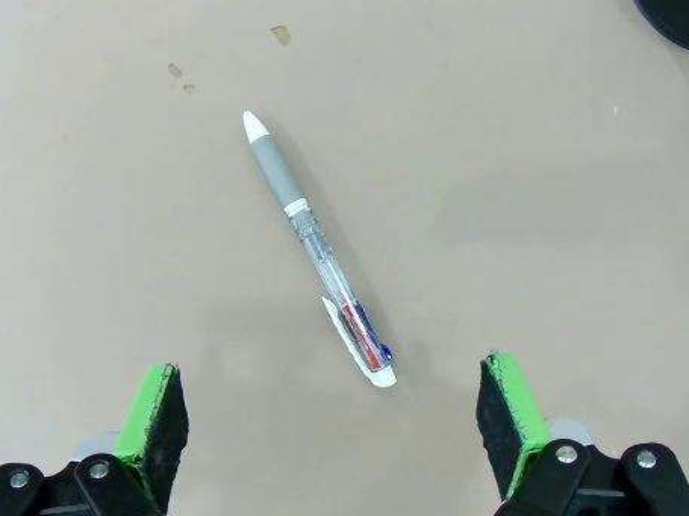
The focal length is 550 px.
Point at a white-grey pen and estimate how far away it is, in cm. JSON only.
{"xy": [311, 250], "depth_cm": 24.2}
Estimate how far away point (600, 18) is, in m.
0.242
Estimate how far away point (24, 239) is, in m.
0.272
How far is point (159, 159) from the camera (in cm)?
26.5
